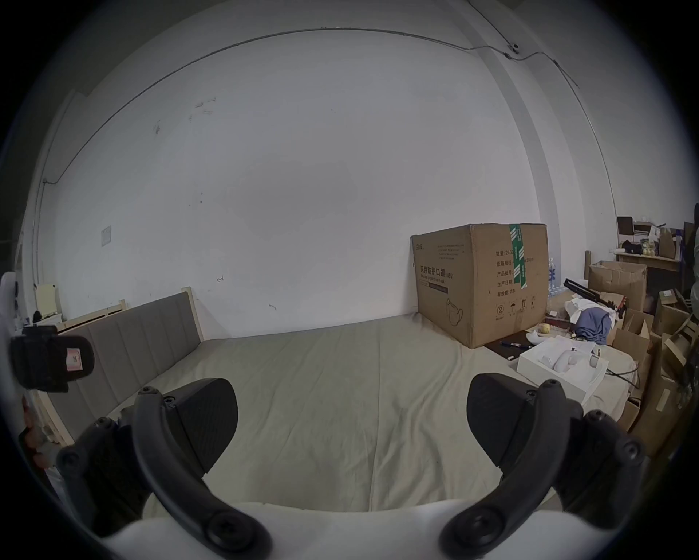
Operator: At what distance from the camera does the surface at (455,356) appear?
Robot: 27.2 inches, roughly.
Operator: Tell me the distance from the viewpoint to the surface at (234,304).
Robot: Estimated at 47.7 inches.
Operator: How far away does the surface at (203,129) sit from the point where this was shot?
Robot: That's 40.4 inches.
Operator: What distance separates the surface at (276,329) from the camera?
Robot: It's 49.3 inches away.
Operator: camera to the surface at (308,399) distance pls
Robot: Depth: 22.7 inches.
Operator: Please report the distance between the lens and the surface at (203,239).
Robot: That's 44.9 inches.
Operator: The surface at (276,329) is how far from the surface at (203,129)?
Robot: Roughly 62.8 inches.
